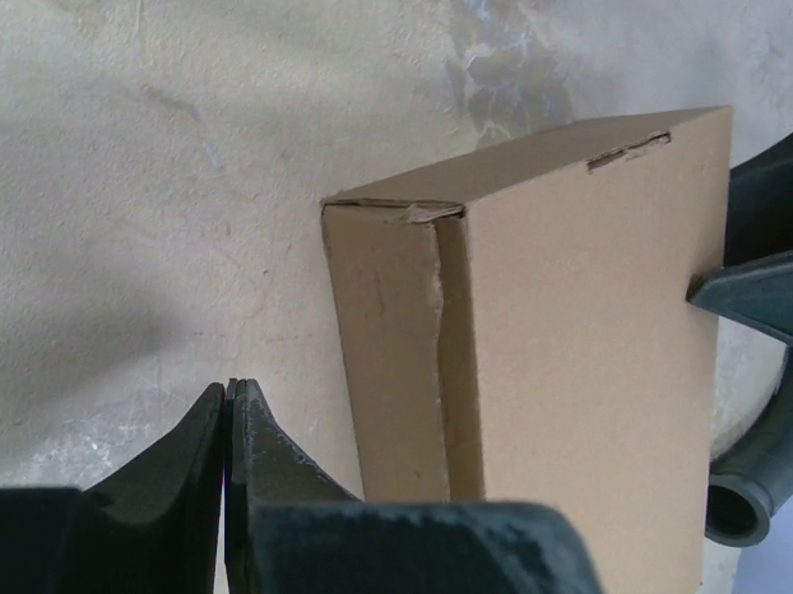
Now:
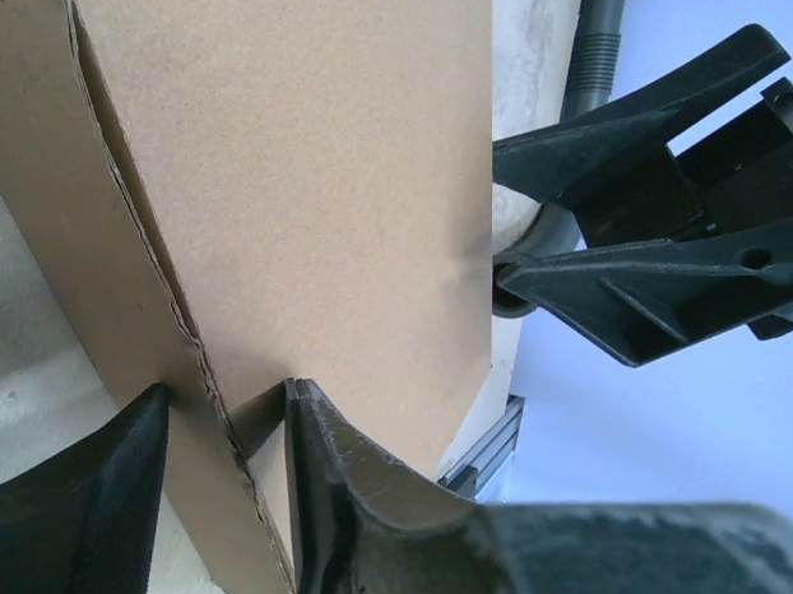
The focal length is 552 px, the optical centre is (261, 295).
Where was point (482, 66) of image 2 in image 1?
[685, 408]
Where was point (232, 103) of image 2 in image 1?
hidden
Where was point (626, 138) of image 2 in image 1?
out of view
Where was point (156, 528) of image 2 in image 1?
on the gripper
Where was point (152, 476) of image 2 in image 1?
on the gripper
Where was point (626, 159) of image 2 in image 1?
out of view
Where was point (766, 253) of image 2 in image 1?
out of view
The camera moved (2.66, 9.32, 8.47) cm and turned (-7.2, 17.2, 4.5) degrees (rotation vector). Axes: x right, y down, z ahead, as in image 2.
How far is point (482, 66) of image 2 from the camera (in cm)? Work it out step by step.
In image 1: (685, 408)
Lens distortion: small
Corrected for the turn = (685, 408) rotated by (7.2, -17.2, -4.5) degrees = (466, 303)
Disparity in y = 303 - 66 = 237 px
Pixels from centre = 303 - 295 = 8 px
Depth = (focal length * move down - pixels from centre * move ahead) / disparity = (552 * 9.32 - 8 * 8.47) / 237 = (5144.64 - 67.76) / 237 = 5076.88 / 237 = 21.4 cm
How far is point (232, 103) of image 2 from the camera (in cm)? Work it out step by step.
In image 1: hidden, so can't triangulate
Depth by eye: about 11.2 cm
